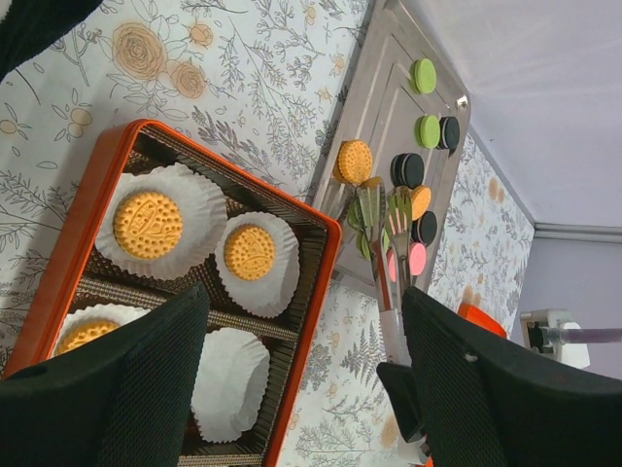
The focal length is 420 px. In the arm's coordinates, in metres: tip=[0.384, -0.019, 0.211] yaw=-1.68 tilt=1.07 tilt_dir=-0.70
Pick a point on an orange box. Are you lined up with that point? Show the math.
Orange box: at (87, 282)
Where the gripper would land, going straight down: (108, 252)
Offset right in the picture: about -0.024 m
Offset up in the picture: about -0.015 m
Picture right, in the arm's axes = (cos(yaw), sin(yaw)) = (cos(-1.68), sin(-1.68)) = (-0.109, -0.994)
Picture up, in the arm's axes = (-sin(yaw), cos(yaw)) = (0.994, -0.109)
Move = offset right * picture right + offset up * picture up = -0.024 * (-0.109, -0.994) + (-0.015) * (0.994, -0.109) = (-0.012, 0.025) m
Target = tip + move = (0.384, -0.019) + (-0.012, 0.025) = (0.372, 0.006) m
Distance to move = sqrt((-0.012)^2 + 0.025^2) = 0.028 m
Lined up (within 0.02 m)? 0.028 >= 0.02, so no
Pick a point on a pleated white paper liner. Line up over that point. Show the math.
Pleated white paper liner: at (196, 195)
Where the gripper would land, going straight down: (108, 252)
Offset right in the picture: about 0.063 m
Offset up in the picture: about 0.040 m
Picture right, in the arm's axes = (cos(yaw), sin(yaw)) = (cos(-1.68), sin(-1.68)) = (-0.109, -0.994)
Picture up, in the arm's axes = (-sin(yaw), cos(yaw)) = (0.994, -0.109)
Move = offset right * picture right + offset up * picture up = 0.063 * (-0.109, -0.994) + 0.040 * (0.994, -0.109) = (0.033, -0.067) m
Target = tip + move = (0.384, -0.019) + (0.033, -0.067) = (0.417, -0.086) m
Distance to move = sqrt(0.033^2 + (-0.067)^2) = 0.075 m
Already lined up (within 0.02 m)? 0.075 >= 0.02, so no
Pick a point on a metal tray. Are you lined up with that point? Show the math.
Metal tray: at (383, 109)
Where the gripper would land, going straight down: (108, 252)
Offset right in the picture: about 0.322 m
Offset up in the picture: about 0.152 m
Picture right, in the arm's axes = (cos(yaw), sin(yaw)) = (cos(-1.68), sin(-1.68)) = (-0.109, -0.994)
Picture up, in the arm's axes = (-sin(yaw), cos(yaw)) = (0.994, -0.109)
Move = offset right * picture right + offset up * picture up = 0.322 * (-0.109, -0.994) + 0.152 * (0.994, -0.109) = (0.116, -0.337) m
Target = tip + move = (0.384, -0.019) + (0.116, -0.337) = (0.500, -0.356) m
Distance to move = sqrt(0.116^2 + (-0.337)^2) = 0.356 m
Lined up (within 0.02 m)? 0.356 >= 0.02, so no
